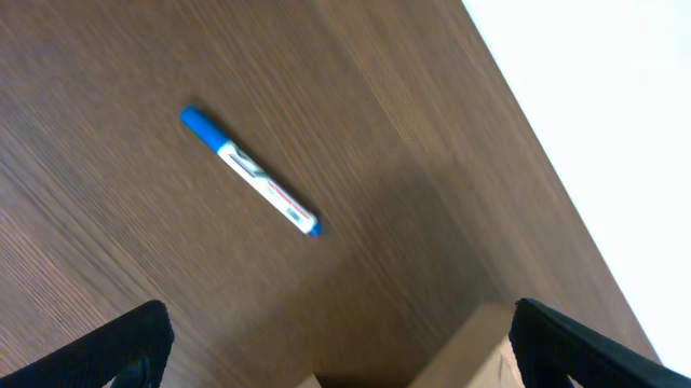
Measure how far the surface at (541, 210) and the surface at (640, 121) are from each other. Roughly is fine. 13 cm
From where the camera stands, is the surface at (640, 121) or the surface at (179, 293) closer? the surface at (179, 293)
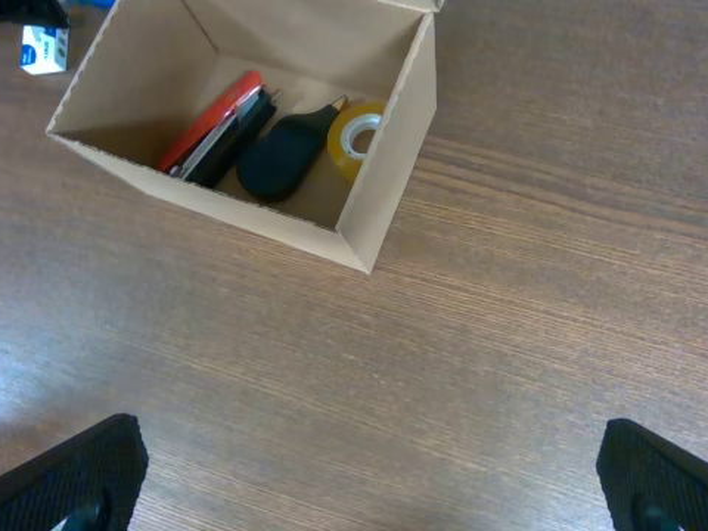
Measure how far the surface at (670, 335) and the surface at (250, 161) are from each other. Roughly is fine. 31 cm
From where the camera stands, is the surface at (555, 30) or the surface at (670, 335) closer? the surface at (670, 335)
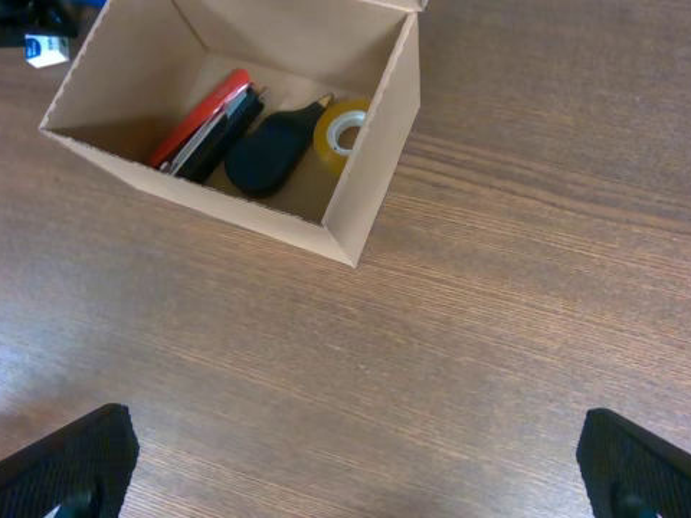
Measure how far the surface at (17, 232) and the surface at (487, 497) are from each other. Roughly is fine. 41 cm
From where the camera stands, is the surface at (637, 371) or the surface at (17, 232) closer? the surface at (637, 371)
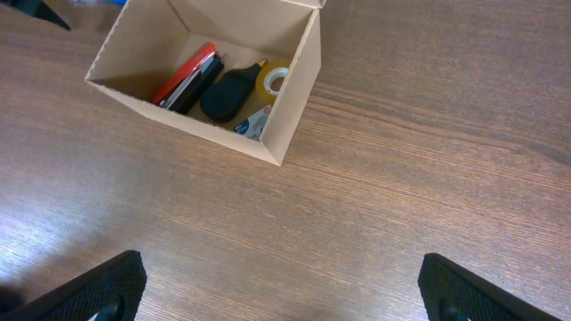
Measure how far the surface at (384, 105) and the surface at (367, 233) are from each other. Roughly is fine. 15 cm
